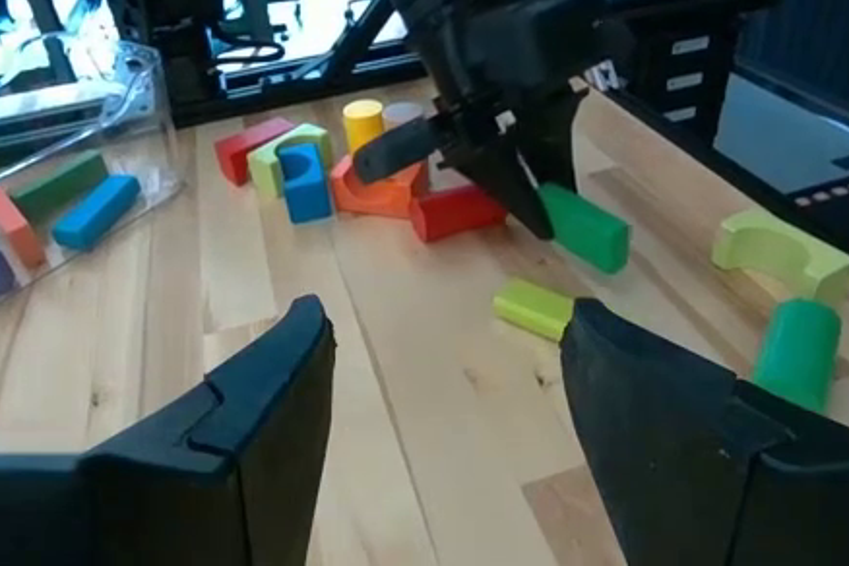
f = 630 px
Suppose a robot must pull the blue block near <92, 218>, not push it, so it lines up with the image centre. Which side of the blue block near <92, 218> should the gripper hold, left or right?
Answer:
right
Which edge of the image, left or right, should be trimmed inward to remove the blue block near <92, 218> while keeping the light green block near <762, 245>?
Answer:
left
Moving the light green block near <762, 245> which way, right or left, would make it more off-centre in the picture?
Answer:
right
